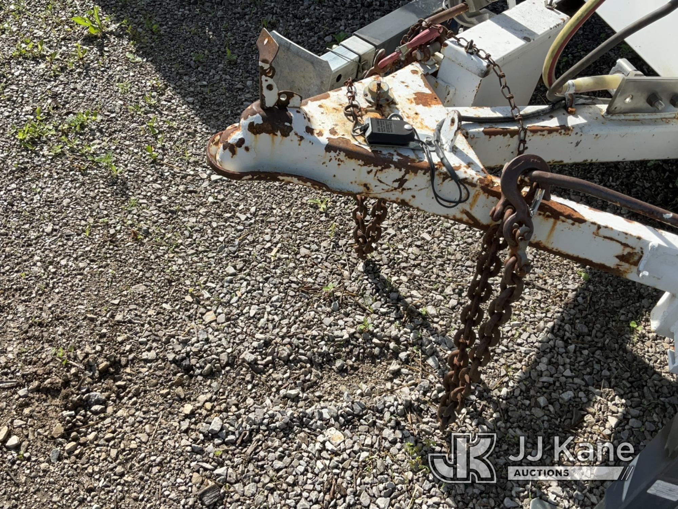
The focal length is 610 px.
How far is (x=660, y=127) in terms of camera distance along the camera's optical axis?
2.51 m

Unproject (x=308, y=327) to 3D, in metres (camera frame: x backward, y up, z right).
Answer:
(-3.08, -0.37, -0.15)

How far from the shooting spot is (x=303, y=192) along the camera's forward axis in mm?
3762

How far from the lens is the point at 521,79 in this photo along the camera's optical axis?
2.94 metres

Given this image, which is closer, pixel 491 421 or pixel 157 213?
pixel 491 421

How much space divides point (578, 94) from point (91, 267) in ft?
8.50

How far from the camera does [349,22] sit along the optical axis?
487 cm

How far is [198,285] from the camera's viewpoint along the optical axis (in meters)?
3.25

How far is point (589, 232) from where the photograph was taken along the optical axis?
6.75 feet

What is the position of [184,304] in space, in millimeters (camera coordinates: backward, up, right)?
(-3172, -257, -800)

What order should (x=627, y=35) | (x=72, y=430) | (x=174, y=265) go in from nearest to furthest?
(x=627, y=35)
(x=72, y=430)
(x=174, y=265)

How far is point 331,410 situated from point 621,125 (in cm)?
173

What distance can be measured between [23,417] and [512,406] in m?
2.22

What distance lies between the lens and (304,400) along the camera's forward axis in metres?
2.83

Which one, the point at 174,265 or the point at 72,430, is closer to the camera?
the point at 72,430

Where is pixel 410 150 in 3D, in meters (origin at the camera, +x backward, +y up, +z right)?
(-2.09, 0.36, 0.24)

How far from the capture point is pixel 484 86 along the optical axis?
2.63 m

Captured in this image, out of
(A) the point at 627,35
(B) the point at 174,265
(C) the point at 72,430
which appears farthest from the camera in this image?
(B) the point at 174,265

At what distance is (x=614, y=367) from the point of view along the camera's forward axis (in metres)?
2.98

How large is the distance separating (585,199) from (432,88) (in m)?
1.60

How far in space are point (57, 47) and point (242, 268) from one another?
2707 mm

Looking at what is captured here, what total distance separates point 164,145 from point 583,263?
283cm

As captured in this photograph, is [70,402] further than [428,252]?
No
